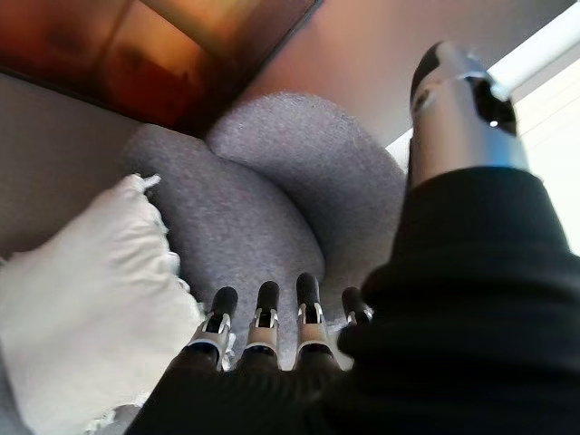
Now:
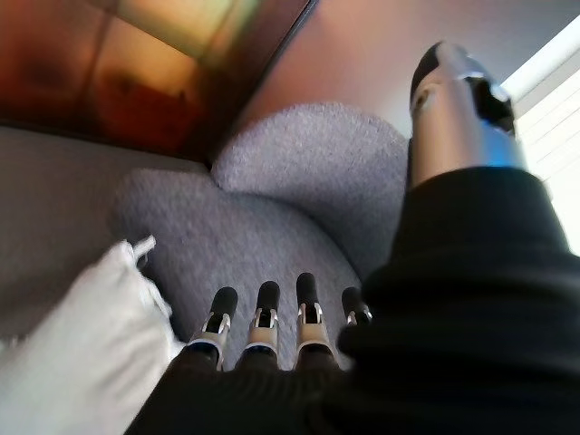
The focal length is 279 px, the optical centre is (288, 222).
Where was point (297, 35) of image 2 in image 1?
[293, 37]
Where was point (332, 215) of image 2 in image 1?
[305, 192]
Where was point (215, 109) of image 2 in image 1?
[213, 92]
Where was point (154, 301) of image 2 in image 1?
[156, 218]
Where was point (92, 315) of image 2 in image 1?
[111, 218]
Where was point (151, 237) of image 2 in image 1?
[156, 175]
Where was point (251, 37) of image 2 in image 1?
[252, 33]
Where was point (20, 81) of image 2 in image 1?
[46, 43]
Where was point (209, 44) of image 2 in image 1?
[214, 34]
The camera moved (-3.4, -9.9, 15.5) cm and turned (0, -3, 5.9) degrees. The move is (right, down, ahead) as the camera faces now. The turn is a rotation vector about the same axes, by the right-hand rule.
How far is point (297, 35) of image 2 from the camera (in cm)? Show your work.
Same point in image 1: (293, 37)
Lens distortion: small
Corrected for the turn = (293, 37) rotated by (0, 3, -5.9) degrees = (289, 37)
Disparity in x = 289 - 297 = -8 px, too small to triangulate
Depth by eye ≈ 111.3 cm
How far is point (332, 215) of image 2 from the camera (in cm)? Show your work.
Same point in image 1: (305, 192)
Lens distortion: small
Corrected for the turn = (305, 192) rotated by (0, 3, -5.9) degrees = (317, 190)
Disparity in y = 190 - 215 = -25 px
Pixels from centre = 190 - 222 = -32 px
Depth = (focal length · move down - pixels from centre · move ahead) / disparity = (279 · (-9.9) - (-32) · 15.5) / (-25) = (-2762.1 - (-496)) / (-25) = -2266.1 / (-25) = 90.6 cm
